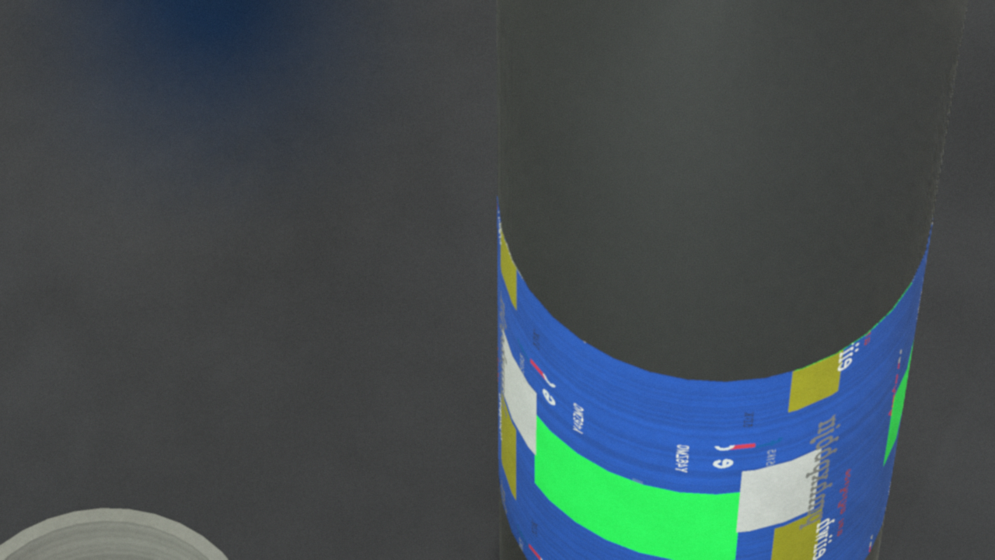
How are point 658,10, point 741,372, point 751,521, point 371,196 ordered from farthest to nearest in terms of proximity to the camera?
point 371,196 → point 751,521 → point 741,372 → point 658,10

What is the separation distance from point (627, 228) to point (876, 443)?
121 millimetres

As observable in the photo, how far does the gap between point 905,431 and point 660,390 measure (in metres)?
0.178

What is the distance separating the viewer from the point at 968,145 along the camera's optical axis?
103.2 cm

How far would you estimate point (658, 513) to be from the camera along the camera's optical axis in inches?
34.14

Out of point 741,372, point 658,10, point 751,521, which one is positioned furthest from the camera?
point 751,521

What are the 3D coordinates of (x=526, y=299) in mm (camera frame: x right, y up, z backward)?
(6, -4, -834)

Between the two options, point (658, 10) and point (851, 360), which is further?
point (851, 360)

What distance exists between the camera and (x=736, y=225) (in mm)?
769

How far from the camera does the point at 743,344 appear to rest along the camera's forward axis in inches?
31.74

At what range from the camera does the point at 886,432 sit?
2.885 ft

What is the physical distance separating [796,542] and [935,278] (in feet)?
0.478

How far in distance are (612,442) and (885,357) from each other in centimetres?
5.8

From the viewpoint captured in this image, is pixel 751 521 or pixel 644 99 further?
pixel 751 521

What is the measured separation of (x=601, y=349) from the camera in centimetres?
82.1

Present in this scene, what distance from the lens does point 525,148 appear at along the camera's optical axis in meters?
0.789

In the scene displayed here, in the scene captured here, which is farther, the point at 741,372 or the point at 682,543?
the point at 682,543

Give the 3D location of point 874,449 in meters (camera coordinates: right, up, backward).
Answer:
(0.080, -0.036, -0.878)

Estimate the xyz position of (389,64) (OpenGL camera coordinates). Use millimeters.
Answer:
(-27, 54, -1045)

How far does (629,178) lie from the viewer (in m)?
0.764

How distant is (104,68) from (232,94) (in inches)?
1.31

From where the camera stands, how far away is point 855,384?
2.752ft

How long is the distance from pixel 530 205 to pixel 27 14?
28.6 cm
